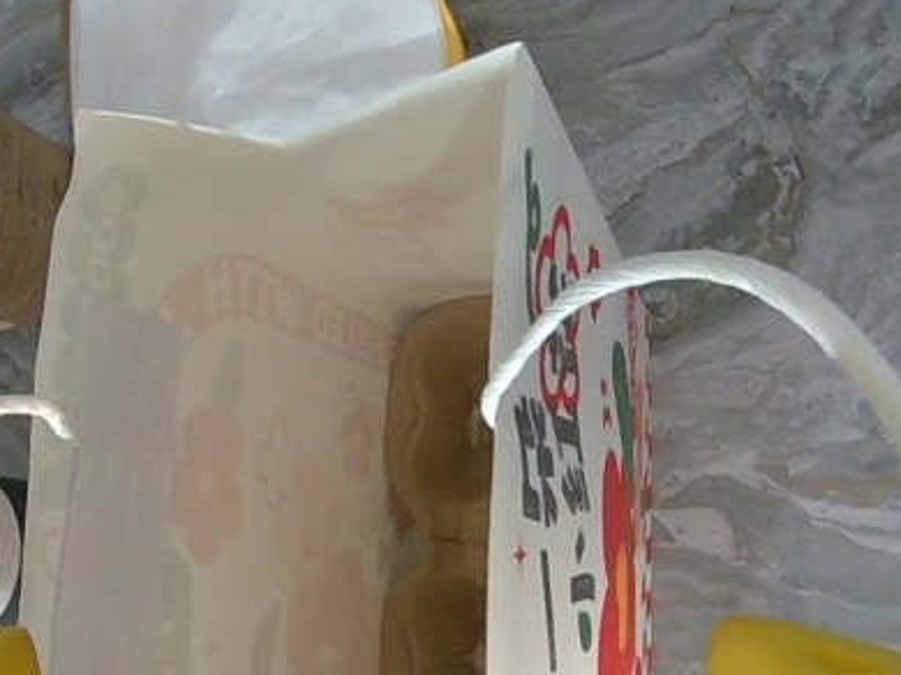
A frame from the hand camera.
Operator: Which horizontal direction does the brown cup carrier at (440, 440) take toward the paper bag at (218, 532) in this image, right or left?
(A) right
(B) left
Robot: B
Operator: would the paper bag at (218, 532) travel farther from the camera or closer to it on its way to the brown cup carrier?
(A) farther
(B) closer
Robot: A
